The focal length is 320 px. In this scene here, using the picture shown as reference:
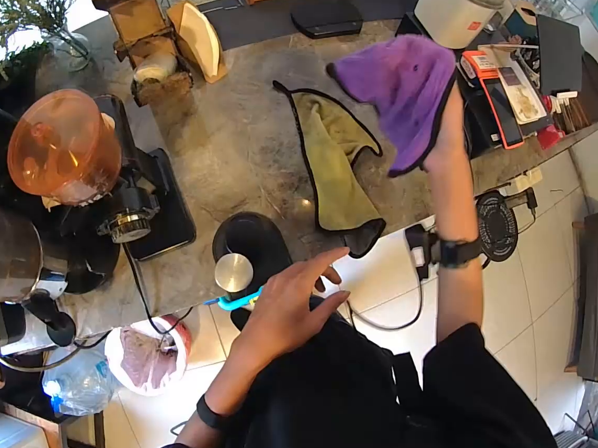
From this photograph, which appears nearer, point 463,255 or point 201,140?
point 463,255

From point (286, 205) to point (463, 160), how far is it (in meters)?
0.340

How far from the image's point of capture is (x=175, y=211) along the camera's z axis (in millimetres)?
547

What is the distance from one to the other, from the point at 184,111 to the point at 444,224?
52.9 centimetres

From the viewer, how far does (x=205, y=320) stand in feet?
4.743

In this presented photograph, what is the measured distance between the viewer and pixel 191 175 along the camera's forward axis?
22.98 inches

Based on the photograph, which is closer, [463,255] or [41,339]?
[463,255]

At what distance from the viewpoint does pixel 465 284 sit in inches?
14.23

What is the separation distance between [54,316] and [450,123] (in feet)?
1.894

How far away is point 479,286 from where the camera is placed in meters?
0.368

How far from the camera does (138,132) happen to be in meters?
0.587

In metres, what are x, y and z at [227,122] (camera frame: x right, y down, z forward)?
(-0.138, -0.206, 0.613)

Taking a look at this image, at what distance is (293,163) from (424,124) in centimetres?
31.8

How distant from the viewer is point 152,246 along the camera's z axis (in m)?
0.540

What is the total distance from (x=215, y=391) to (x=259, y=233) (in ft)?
0.977

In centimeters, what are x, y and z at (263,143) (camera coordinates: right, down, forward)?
(-6.6, -15.7, 61.0)

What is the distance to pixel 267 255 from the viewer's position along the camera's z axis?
22.46 inches

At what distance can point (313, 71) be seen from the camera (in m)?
0.658

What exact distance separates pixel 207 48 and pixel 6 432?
148.3 centimetres

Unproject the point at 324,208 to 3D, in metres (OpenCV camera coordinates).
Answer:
(0.046, -0.027, 0.585)
